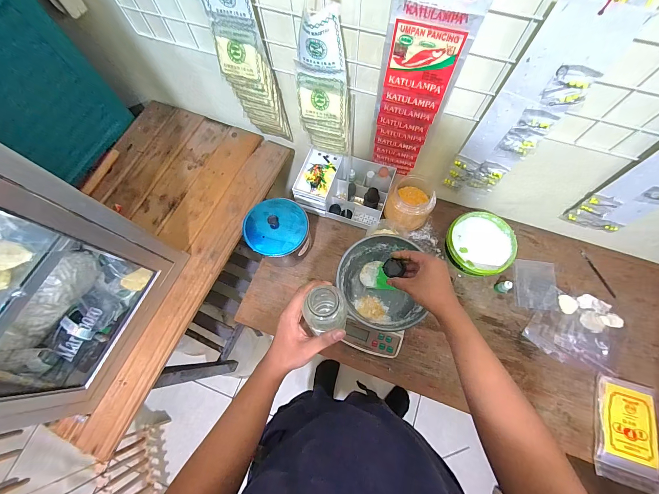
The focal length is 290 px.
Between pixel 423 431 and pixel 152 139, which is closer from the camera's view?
pixel 152 139

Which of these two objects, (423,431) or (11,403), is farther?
(423,431)

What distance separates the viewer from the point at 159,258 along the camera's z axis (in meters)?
0.580

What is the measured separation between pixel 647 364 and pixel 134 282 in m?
1.119

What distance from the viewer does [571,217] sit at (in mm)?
651

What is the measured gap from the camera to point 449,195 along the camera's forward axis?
0.724 metres

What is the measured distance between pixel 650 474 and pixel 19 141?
55.81 inches

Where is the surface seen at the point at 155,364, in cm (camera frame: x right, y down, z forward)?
(-36.0, 24.4, 59.4)

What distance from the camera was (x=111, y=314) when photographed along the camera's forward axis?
21.77 inches

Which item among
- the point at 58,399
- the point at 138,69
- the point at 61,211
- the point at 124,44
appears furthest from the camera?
the point at 138,69

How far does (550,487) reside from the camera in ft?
0.975

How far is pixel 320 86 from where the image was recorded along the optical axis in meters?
0.513

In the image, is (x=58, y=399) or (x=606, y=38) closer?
(x=606, y=38)

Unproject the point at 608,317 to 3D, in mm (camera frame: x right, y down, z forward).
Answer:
(647, 164, 667)

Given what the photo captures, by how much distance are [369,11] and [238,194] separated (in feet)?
1.534

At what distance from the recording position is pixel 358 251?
25.29 inches

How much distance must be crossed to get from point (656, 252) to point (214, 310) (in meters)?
1.286

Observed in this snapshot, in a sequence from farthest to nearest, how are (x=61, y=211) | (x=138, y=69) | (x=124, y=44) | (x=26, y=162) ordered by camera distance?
(x=138, y=69)
(x=124, y=44)
(x=61, y=211)
(x=26, y=162)

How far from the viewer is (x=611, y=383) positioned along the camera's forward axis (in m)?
0.612

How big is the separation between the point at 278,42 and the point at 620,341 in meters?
0.972

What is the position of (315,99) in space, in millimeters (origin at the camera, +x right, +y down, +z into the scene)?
(-26, -273, 532)

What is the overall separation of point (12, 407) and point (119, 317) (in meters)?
0.179

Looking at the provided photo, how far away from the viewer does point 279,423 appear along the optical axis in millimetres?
517
